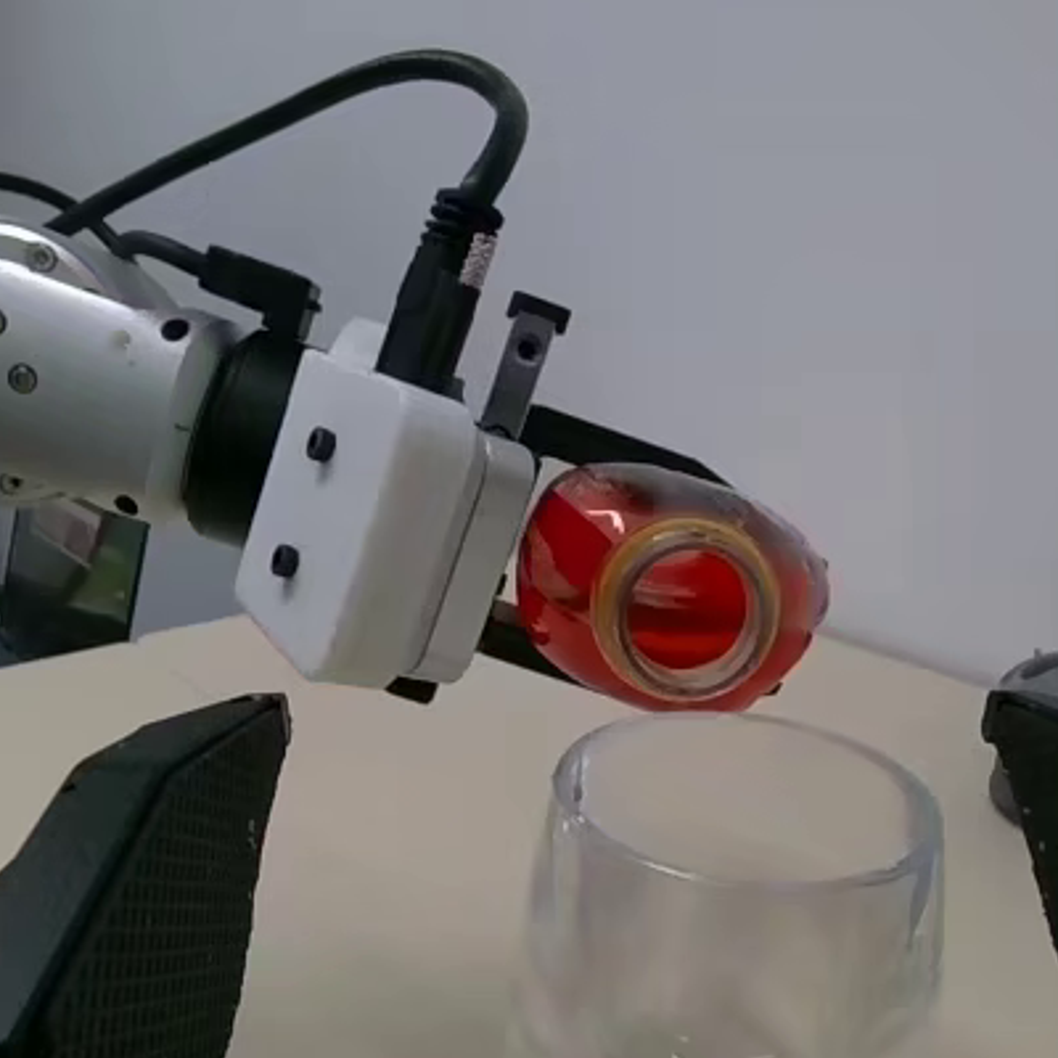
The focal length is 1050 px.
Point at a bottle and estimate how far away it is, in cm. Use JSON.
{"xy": [659, 588], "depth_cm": 18.7}
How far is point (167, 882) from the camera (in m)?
0.071
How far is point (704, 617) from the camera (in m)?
0.188
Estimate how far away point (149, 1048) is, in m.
0.067
